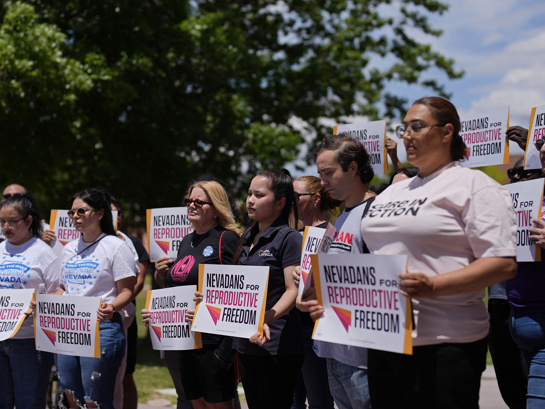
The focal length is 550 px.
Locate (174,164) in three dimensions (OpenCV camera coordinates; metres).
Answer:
(-2.07, -0.85, 11.60)

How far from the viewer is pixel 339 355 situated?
10.3 feet

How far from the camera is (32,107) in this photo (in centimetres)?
976

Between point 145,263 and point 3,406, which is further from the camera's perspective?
point 145,263

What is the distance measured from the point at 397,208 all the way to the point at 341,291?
517mm

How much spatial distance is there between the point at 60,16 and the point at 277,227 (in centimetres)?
874

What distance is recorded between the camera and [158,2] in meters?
11.6

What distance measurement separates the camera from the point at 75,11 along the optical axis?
1108 centimetres

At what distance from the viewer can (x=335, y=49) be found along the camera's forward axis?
1494 cm

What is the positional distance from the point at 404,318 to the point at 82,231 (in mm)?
3106

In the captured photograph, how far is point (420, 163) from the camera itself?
259cm

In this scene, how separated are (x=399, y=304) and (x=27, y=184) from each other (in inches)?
406

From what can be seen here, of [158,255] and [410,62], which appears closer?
[158,255]

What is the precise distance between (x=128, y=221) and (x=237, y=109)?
3847 millimetres

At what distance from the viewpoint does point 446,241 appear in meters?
2.40

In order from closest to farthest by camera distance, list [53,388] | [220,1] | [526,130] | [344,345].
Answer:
[344,345], [526,130], [53,388], [220,1]

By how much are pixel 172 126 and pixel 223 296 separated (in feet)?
25.9

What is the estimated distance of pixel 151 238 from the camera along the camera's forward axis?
5.48m

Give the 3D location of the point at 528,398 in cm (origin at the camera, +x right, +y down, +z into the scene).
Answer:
(137, 104, 296)

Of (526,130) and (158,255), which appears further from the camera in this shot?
(158,255)

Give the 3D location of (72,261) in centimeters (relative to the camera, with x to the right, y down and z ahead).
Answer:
(-167, 47, 457)

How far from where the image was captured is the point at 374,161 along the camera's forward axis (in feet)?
17.3

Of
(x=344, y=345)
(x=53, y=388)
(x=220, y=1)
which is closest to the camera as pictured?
(x=344, y=345)
